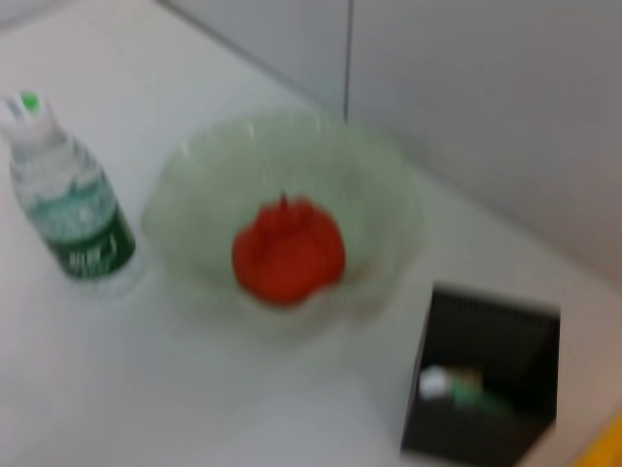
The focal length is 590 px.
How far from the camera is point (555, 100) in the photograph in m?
0.411

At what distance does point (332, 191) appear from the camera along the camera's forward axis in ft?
1.739

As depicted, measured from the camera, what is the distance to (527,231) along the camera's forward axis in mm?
509

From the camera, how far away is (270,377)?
1.415 ft

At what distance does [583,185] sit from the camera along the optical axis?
44.1 centimetres

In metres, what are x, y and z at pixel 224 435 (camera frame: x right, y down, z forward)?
(-0.064, 0.138, 0.407)

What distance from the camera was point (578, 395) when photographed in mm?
419

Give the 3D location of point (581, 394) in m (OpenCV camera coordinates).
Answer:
(0.186, 0.113, 0.420)

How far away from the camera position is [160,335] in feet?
1.491

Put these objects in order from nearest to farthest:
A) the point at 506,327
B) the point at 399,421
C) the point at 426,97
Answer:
the point at 506,327, the point at 399,421, the point at 426,97

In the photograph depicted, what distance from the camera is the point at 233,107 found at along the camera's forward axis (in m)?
0.616

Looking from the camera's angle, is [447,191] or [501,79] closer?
[501,79]

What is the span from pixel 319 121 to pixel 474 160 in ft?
0.458

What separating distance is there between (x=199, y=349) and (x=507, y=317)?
22.6cm

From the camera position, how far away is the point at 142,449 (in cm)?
40.2

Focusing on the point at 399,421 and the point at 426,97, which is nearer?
the point at 399,421

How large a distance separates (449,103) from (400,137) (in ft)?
0.262

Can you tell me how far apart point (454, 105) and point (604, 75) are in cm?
12.8

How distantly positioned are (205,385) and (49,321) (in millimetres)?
140

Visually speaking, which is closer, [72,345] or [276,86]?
[72,345]

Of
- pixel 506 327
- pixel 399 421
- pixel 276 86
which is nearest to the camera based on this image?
pixel 506 327

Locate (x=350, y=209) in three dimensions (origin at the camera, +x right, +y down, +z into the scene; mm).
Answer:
(29, -22, 516)

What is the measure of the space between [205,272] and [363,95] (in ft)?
0.755
